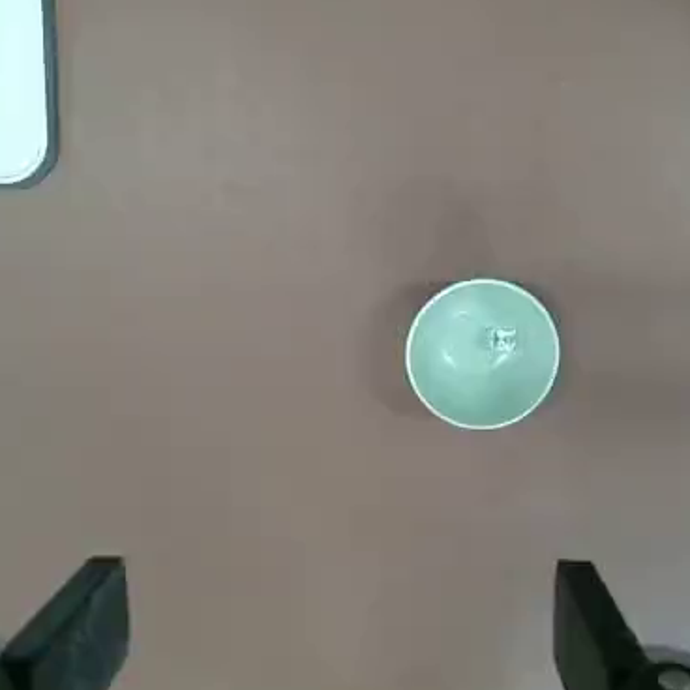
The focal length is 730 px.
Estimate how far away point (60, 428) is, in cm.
64.5
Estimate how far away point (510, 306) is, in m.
0.597
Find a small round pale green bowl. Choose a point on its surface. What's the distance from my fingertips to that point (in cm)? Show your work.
Where the fingertips would meet: at (345, 572), depth ≈ 15.6 cm
Small round pale green bowl: at (482, 345), depth ≈ 61.4 cm
Ahead = object depth − fingertip depth = 61.4 − 15.6 = 45.8 cm
Right of the fingertips ≈ 9.2 cm
Down from the fingertips ≈ -4.3 cm
Distance = √(ahead² + right² + down²) = √(45.8² + 9.2² + (-4.3)²) = 46.9 cm
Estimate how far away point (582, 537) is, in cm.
65.2
